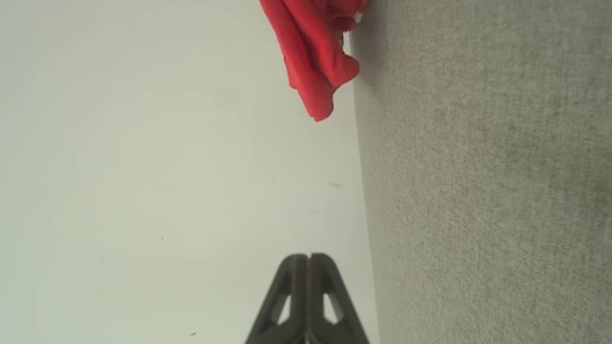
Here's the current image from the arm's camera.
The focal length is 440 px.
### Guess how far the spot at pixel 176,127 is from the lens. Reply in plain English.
51.1 centimetres.

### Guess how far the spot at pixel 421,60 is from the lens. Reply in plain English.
That's 24.4 centimetres.

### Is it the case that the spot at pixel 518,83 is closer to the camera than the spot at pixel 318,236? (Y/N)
Y

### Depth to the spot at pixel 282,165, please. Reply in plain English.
Maybe 54.4 centimetres.

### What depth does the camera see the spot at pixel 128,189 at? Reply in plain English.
52.8 centimetres or so.

